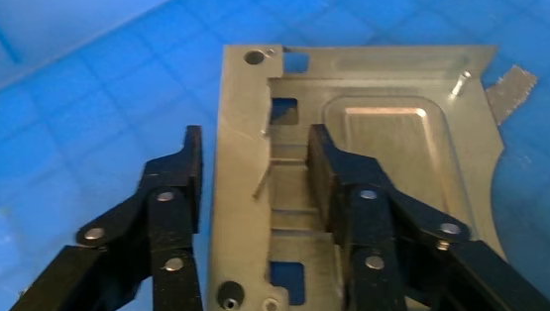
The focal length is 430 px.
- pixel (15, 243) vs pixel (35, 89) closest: pixel (15, 243)
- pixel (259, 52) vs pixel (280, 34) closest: pixel (259, 52)
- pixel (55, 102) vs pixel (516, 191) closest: pixel (516, 191)
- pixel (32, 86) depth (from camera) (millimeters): 267
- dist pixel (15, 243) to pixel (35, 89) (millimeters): 108
